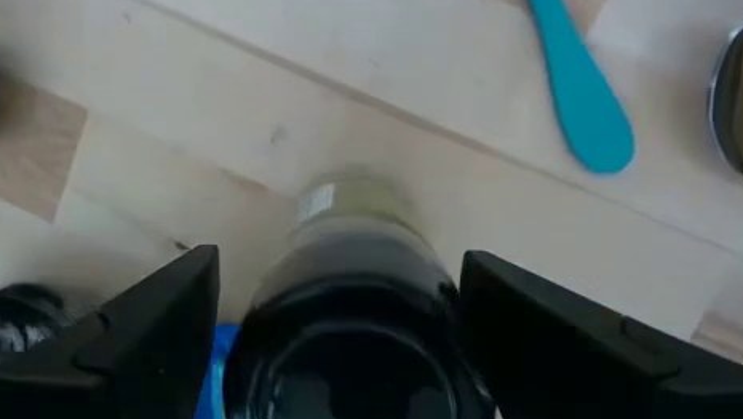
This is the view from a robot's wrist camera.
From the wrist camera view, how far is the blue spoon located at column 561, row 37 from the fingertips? 113 millimeters
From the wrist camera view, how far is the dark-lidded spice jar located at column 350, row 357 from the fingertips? 30 millimeters
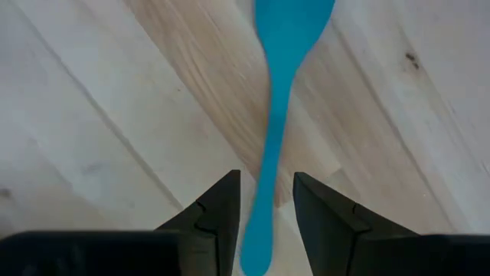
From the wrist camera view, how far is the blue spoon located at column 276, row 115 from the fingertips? 37 millimeters
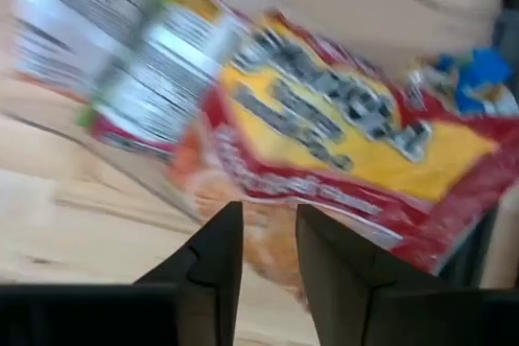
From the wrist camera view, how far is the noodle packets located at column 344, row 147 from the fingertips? 48 millimeters
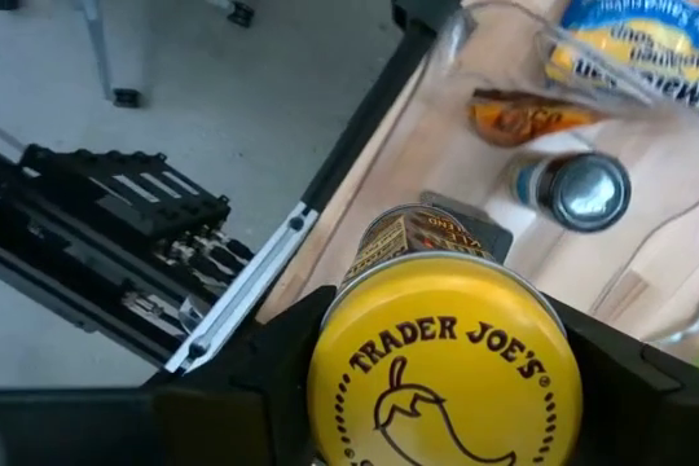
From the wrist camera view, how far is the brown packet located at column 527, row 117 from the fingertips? 184 millimeters
